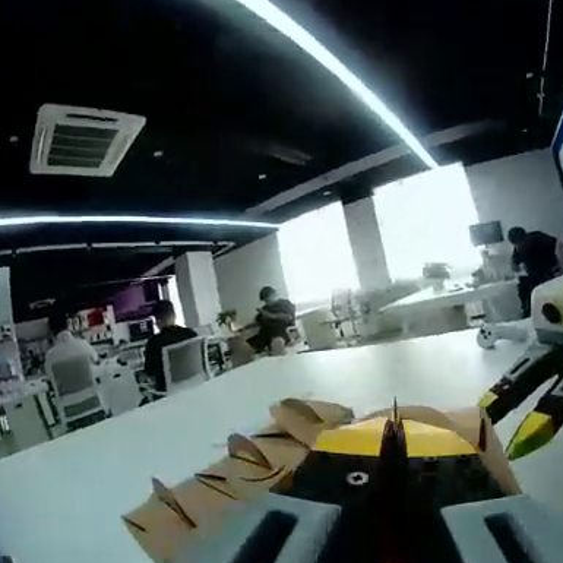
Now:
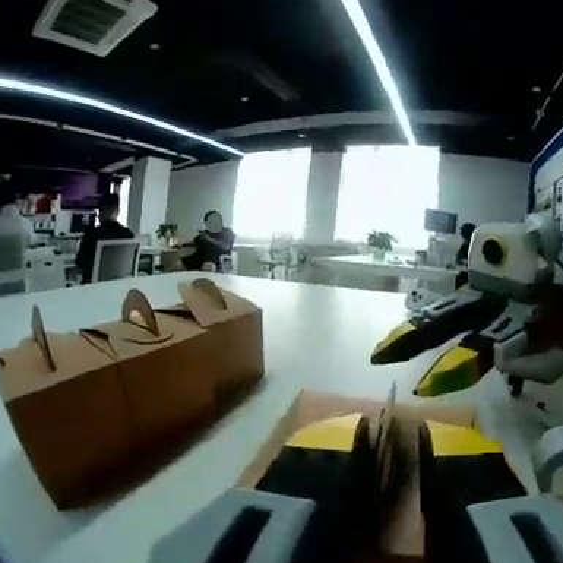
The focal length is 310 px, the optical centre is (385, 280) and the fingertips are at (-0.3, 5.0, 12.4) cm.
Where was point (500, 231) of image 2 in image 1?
[555, 293]
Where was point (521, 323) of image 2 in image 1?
out of view
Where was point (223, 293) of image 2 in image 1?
[313, 407]
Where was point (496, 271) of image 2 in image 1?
[558, 327]
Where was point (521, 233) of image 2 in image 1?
out of view
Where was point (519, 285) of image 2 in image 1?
out of view
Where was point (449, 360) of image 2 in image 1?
[528, 427]
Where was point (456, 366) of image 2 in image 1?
[534, 431]
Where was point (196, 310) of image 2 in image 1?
[293, 430]
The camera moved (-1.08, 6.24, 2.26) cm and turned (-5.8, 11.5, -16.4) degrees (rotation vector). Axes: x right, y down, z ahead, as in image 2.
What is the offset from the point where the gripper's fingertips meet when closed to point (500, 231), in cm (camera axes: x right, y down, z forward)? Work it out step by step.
Match in image 1: (555, 293)
Lens distortion: too large to triangulate
Depth ≈ 25.8 cm
Right of the camera ≈ 10.2 cm
Down from the camera ≈ -4.3 cm
Offset = (right, down, depth) - fingertips = (10.2, -4.3, 25.8) - (-0.3, 5.0, 12.4) = (10.5, -9.3, 13.4) cm
Between the fingers? no
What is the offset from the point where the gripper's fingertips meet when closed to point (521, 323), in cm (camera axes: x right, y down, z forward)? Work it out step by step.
Match in image 1: out of view, so can't triangulate
Depth ≈ 23.0 cm
Right of the camera ≈ 10.9 cm
Down from the camera ≈ 3.5 cm
Offset = (right, down, depth) - fingertips = (10.9, 3.5, 23.0) - (-0.3, 5.0, 12.4) = (11.2, -1.5, 10.6) cm
Between the fingers? no
